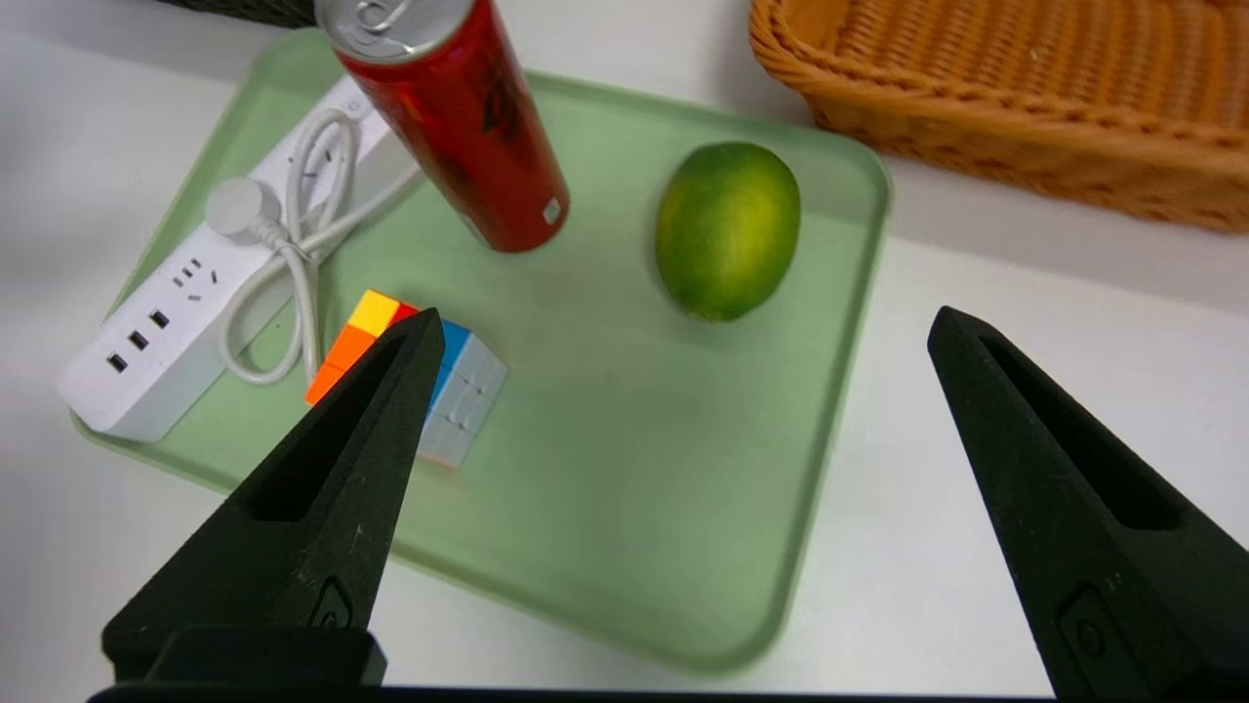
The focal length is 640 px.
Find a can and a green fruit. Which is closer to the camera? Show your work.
Can: pixel (423, 50), depth ≈ 20.1 cm
Green fruit: pixel (730, 208), depth ≈ 26.5 cm
Comparison: 20.1 < 26.5
Closer to the camera: can
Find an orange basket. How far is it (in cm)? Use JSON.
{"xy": [1012, 96], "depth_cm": 23.7}
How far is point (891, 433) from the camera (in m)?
0.292
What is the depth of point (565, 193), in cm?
32.6
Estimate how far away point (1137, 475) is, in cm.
7.8
